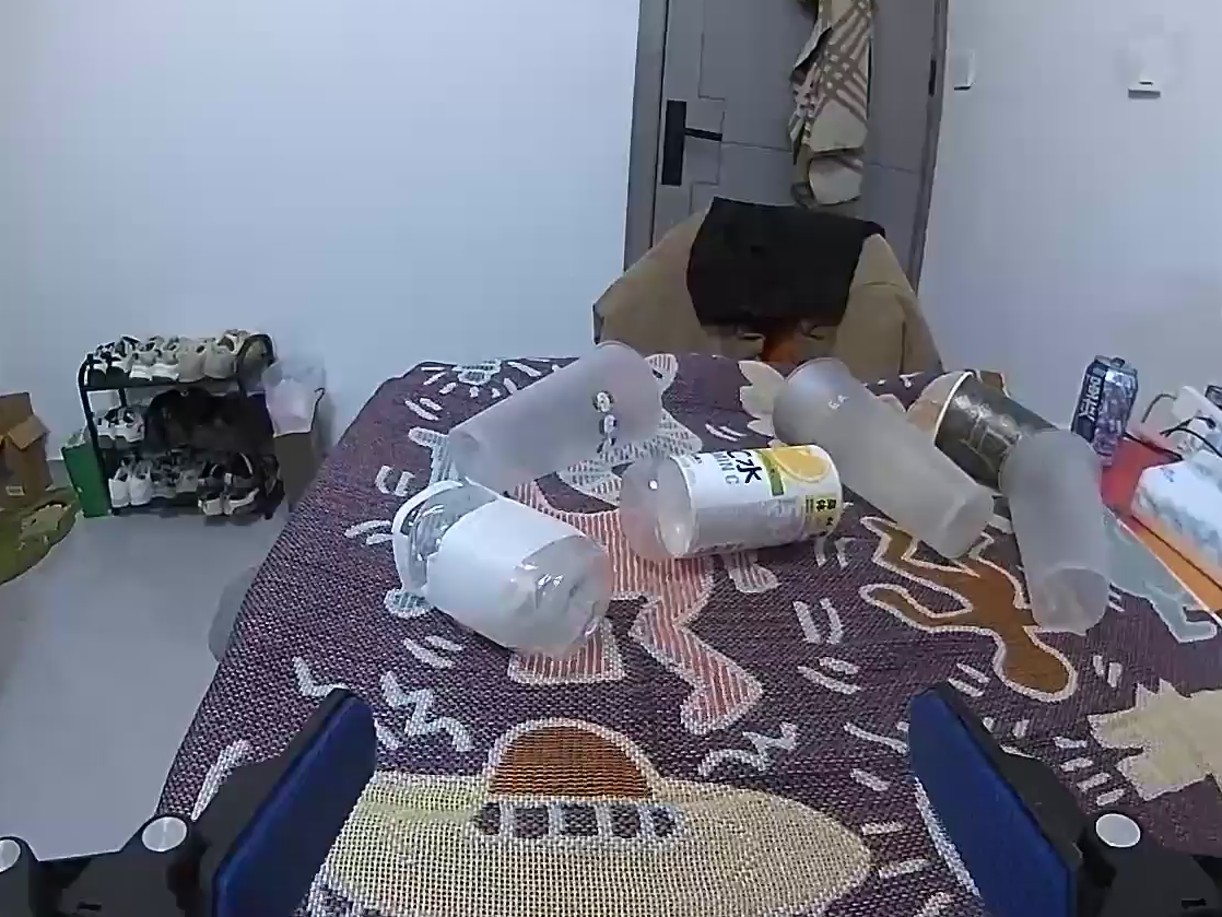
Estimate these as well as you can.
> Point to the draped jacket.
(783,285)
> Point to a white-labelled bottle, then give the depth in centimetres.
(509,569), 31 centimetres
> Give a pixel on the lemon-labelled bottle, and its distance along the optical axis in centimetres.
(739,498), 39 centimetres
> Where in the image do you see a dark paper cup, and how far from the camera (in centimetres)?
(979,427), 52 centimetres
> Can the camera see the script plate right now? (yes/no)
No
